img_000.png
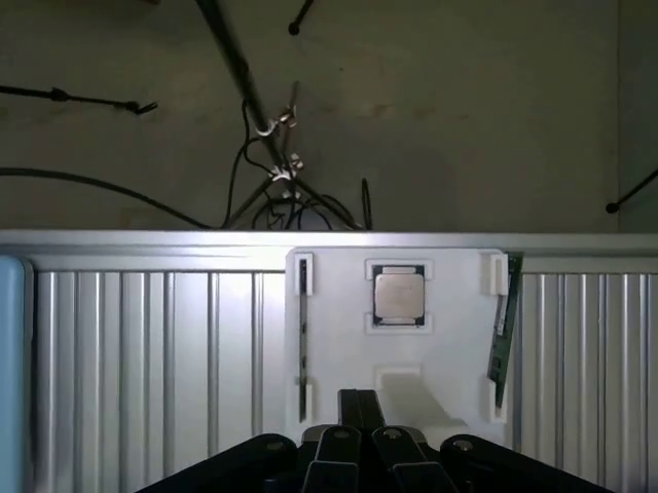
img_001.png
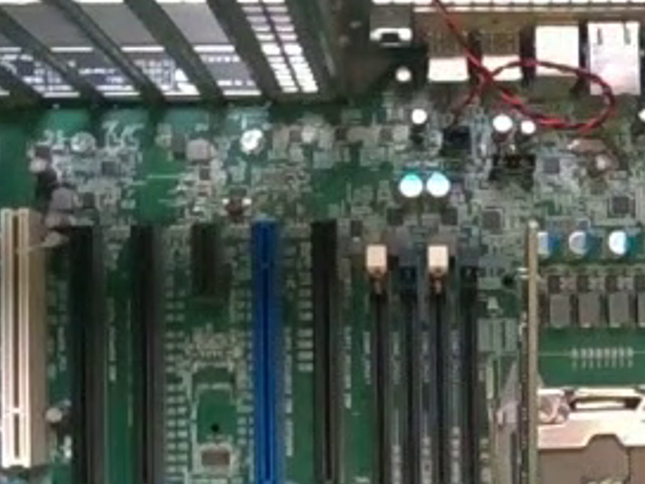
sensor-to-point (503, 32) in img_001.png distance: 31.9 centimeters
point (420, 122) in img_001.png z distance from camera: 32.5 centimeters
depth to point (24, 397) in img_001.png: 32.4 centimeters
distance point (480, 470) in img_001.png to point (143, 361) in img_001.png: 12.2 centimeters
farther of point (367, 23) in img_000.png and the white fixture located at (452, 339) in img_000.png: point (367, 23) in img_000.png
